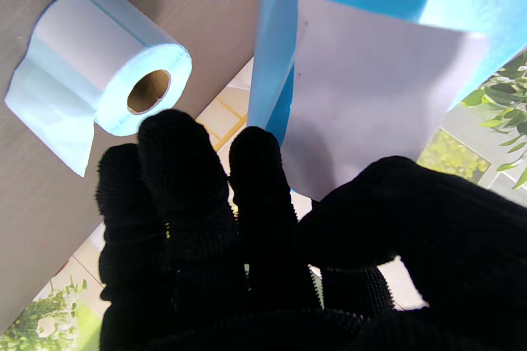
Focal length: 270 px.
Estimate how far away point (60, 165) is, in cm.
27.9
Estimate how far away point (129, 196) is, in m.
0.089
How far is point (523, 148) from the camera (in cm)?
40.1
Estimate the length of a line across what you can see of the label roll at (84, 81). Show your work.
Physical size ≈ 11.4 cm
Opposite edges: (34, 133), (148, 18)
Apparent size = √((148 - 34)² + (133 - 18)²) = 162 px
